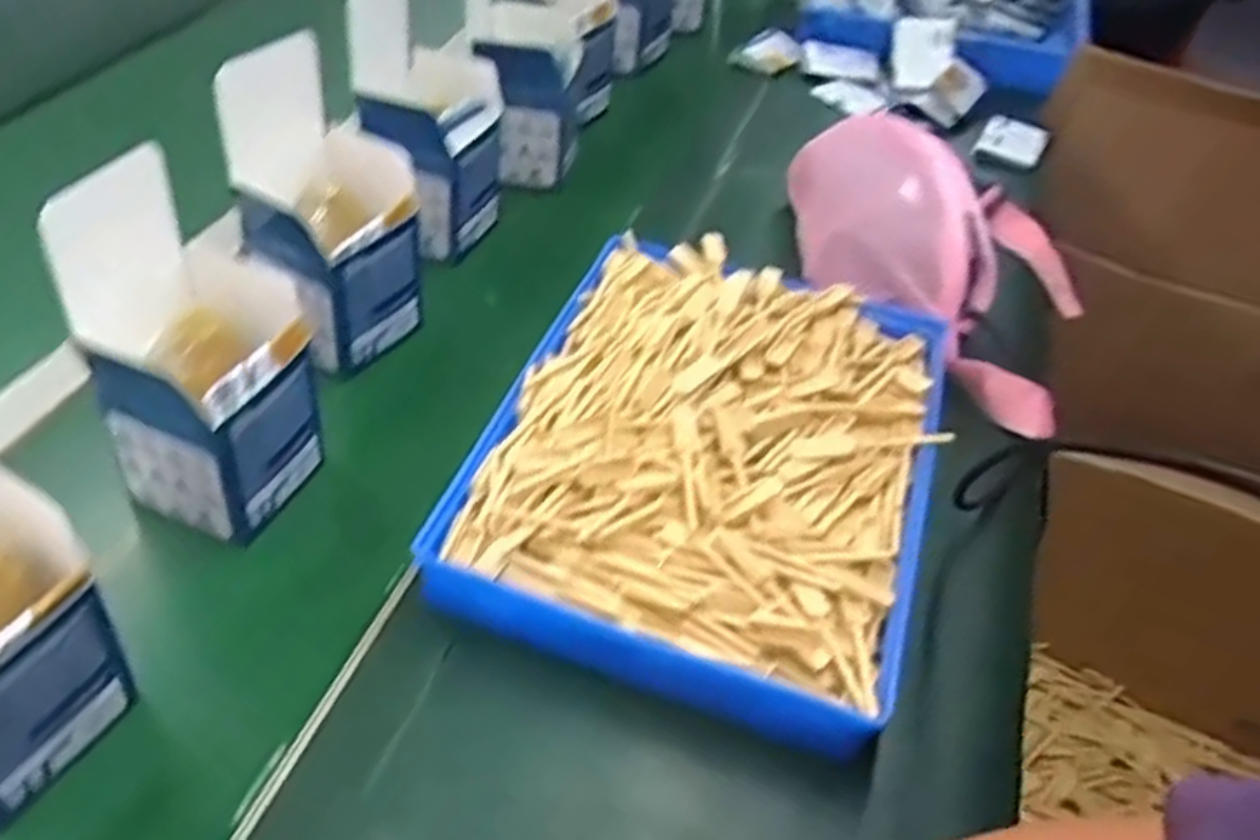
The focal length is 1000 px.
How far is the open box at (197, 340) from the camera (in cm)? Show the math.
Endpoints: (122, 153), (258, 533)
Real size ≈ 21.2 cm
Size in pixels = sqrt((258 - 122)^2 + (533 - 153)^2) = 404 px
Depth = focal length * real size / size in pixels = 1000 * 21.2 / 404 = 52.5 cm
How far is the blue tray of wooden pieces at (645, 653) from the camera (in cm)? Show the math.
Endpoints: (411, 543), (895, 703)
Real size ≈ 29.1 cm
Size in pixels = sqrt((895 - 411)^2 + (703 - 543)^2) = 510 px
Depth = focal length * real size / size in pixels = 1000 * 29.1 / 510 = 57.1 cm
